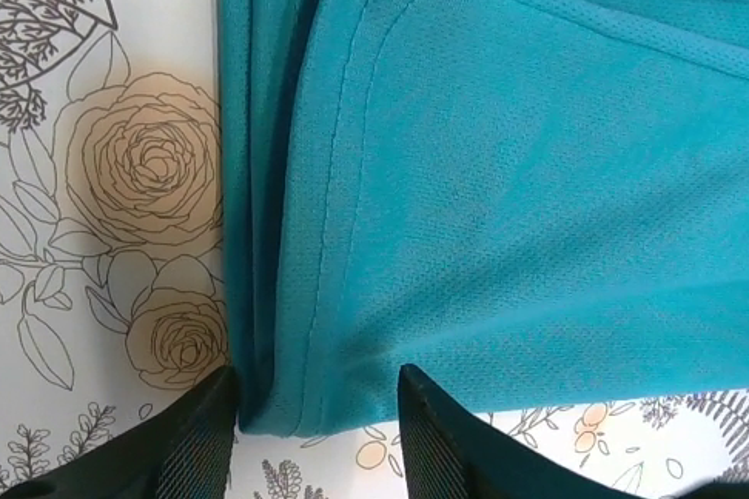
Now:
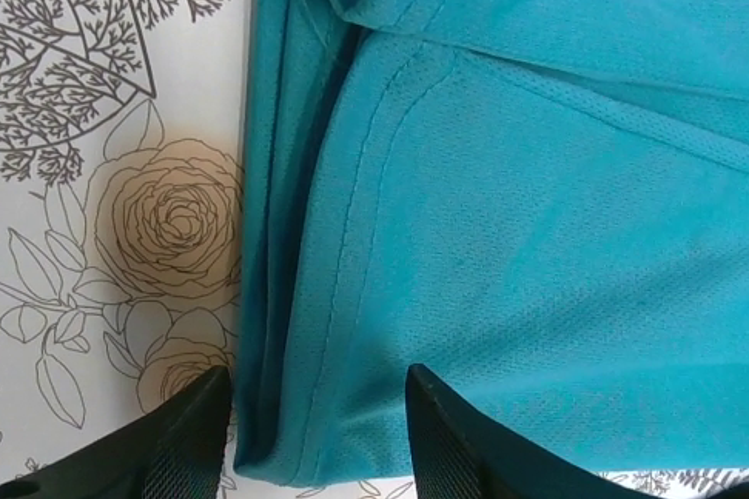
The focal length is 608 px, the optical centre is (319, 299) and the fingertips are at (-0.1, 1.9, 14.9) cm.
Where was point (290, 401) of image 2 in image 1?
[285, 346]
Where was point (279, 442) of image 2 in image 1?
[278, 390]
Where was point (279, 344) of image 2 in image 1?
[269, 289]
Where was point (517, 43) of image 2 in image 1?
out of view
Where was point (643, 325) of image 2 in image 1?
[645, 246]
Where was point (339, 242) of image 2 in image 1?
[326, 175]
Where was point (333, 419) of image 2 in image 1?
[333, 364]
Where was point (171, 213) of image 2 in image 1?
[145, 154]
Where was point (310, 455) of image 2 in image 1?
[312, 403]
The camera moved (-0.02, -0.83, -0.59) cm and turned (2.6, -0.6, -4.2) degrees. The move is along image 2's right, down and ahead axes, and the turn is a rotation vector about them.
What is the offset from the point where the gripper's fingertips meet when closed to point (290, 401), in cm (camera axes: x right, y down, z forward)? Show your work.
Match in image 1: (285, 346)
Lens distortion: small
Without the rotation = (285, 346) rotated by (-2.6, 0.6, 4.2) degrees = (287, 371)
Parallax in y = 371 - 401 = -30 px
Pixels from centre = 371 - 299 = 72 px
Depth = (focal length * move down - pixels from centre * move ahead) / parallax = (608 * (-0.83) - 72 * (-0.59)) / (-30) = (-504.64 - (-42.48)) / (-30) = -462.16 / (-30) = 15.4 cm
Right of the camera = (x - centre x) * depth / focal length = (290 - 319) * 15.4 / 608 = -0.7 cm
Down from the camera = (y - centre y) * depth / focal length = (401 - 299) * 15.4 / 608 = 2.6 cm
From the fingertips = (right, down, depth) - fingertips = (-0.7, 2.6, 15.4) - (-0.1, 1.9, 14.9) = (-0.6, 0.7, 0.5) cm
Between the fingers? yes
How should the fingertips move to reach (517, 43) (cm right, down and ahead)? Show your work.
Match in image 1: out of view, so can't triangulate
Estimated depth: about 13.2 cm
Right of the camera = (x - centre x) * depth / focal length = (517 - 319) * 13.2 / 608 = 4.3 cm
Down from the camera = (y - centre y) * depth / focal length = (43 - 299) * 13.2 / 608 = -5.6 cm
From the fingertips = (right, down, depth) - fingertips = (4.3, -5.6, 13.2) - (-0.1, 1.9, 14.9) = (4.4, -7.5, -1.7) cm
Between the fingers? no
